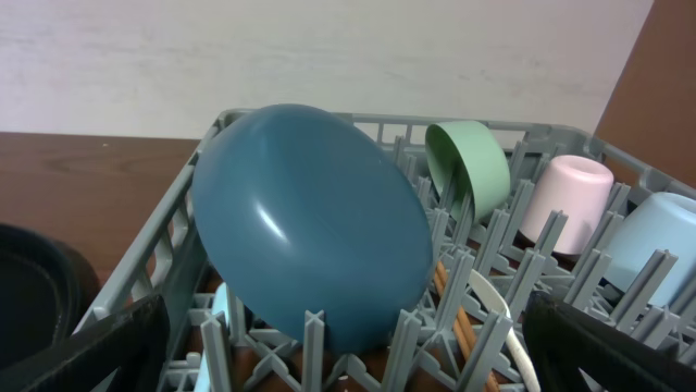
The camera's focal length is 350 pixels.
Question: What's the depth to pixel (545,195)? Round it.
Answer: Roughly 36 centimeters.

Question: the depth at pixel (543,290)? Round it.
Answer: Roughly 33 centimeters.

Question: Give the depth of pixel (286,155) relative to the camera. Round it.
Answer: Roughly 23 centimeters.

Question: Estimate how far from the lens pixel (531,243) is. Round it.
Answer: Roughly 39 centimeters.

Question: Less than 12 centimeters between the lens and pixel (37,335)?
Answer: No.

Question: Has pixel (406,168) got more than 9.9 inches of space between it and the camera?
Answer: Yes.

